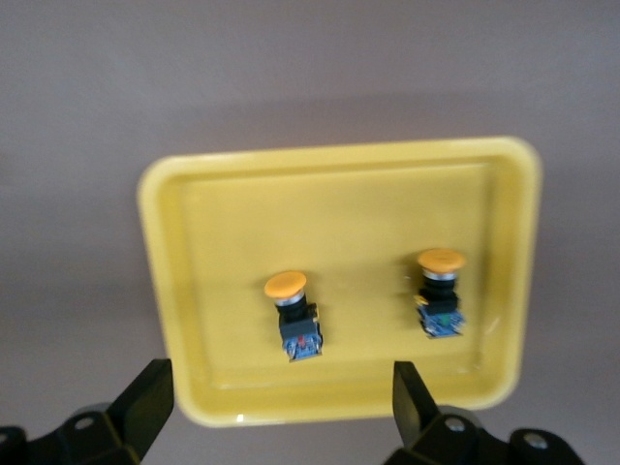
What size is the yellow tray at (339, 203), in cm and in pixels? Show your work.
True size ≈ 33.0 cm
Edge pixels: (156, 294), (531, 270)
Size in the image = √((531 - 156)² + (294 - 270)²) = 376 px
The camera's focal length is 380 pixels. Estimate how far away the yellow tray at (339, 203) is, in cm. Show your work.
Depth = focal length × true size / size in the image = 380 × 33.0 / 376 = 33.4 cm
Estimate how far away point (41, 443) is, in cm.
10.4
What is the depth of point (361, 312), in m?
0.36
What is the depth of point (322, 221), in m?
0.34
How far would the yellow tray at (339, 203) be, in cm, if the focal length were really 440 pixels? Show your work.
Depth = focal length × true size / size in the image = 440 × 33.0 / 376 = 38.6 cm
